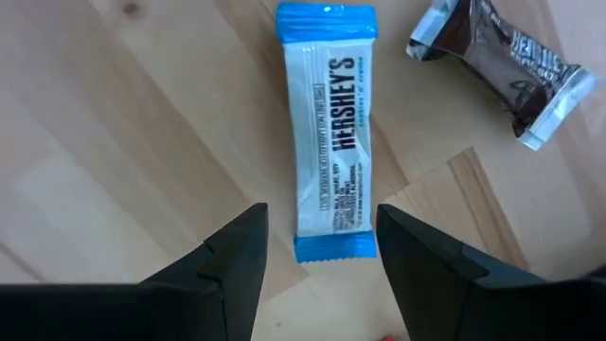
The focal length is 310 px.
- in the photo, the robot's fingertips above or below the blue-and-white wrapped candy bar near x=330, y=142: below
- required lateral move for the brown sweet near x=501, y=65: right
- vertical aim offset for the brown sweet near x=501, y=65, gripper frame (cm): up 5.2
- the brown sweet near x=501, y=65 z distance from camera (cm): 10.0
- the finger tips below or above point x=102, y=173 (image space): below
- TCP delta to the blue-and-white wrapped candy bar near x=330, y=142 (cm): left 0.1, up 2.8, forward 0.5
